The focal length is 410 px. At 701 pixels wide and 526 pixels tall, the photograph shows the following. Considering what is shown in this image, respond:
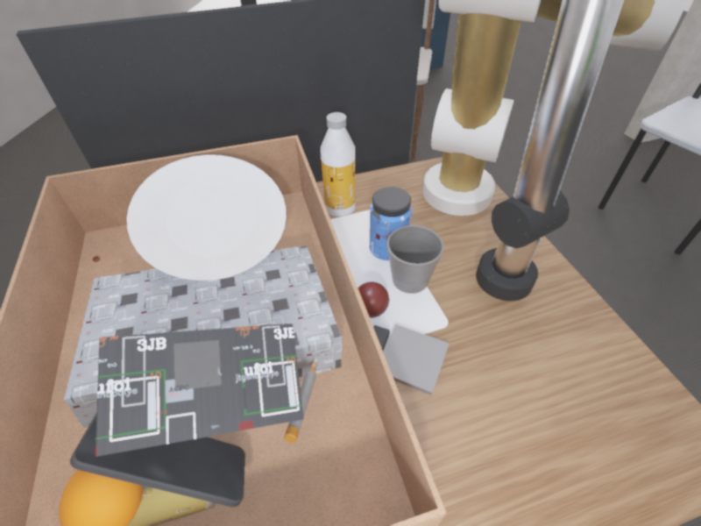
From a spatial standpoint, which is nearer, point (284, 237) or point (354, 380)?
point (354, 380)

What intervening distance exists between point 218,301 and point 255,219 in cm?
15.4

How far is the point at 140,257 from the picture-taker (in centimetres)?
69.1

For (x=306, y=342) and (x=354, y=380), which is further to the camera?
(x=354, y=380)

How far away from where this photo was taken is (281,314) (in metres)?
0.499

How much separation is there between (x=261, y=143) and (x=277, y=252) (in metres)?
0.228

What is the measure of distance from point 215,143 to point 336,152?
0.483 meters

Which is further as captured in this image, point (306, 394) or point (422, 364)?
point (422, 364)

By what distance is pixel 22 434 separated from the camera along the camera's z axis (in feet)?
1.499

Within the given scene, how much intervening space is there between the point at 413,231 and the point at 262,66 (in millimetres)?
572

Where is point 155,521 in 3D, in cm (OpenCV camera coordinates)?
(-18.9, 25.1, 40.3)

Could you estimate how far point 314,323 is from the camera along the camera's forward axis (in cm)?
48.9

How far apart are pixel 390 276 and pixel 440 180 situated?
0.753 ft

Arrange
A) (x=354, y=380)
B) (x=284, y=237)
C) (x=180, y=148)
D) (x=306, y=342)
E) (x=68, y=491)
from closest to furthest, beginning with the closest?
(x=68, y=491) → (x=306, y=342) → (x=354, y=380) → (x=284, y=237) → (x=180, y=148)

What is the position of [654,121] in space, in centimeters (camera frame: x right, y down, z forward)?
(127.6, -59.3, 173.7)

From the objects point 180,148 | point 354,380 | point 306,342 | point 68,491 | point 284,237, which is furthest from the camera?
point 180,148

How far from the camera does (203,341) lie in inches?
14.46

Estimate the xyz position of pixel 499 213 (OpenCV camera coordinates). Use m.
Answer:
(0.196, -0.065, 0.546)

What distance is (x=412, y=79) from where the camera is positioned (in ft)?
3.473

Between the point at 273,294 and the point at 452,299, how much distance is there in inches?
10.67

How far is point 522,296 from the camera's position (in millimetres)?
613

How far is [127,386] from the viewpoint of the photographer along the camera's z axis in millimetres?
332

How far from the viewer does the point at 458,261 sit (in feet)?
2.224
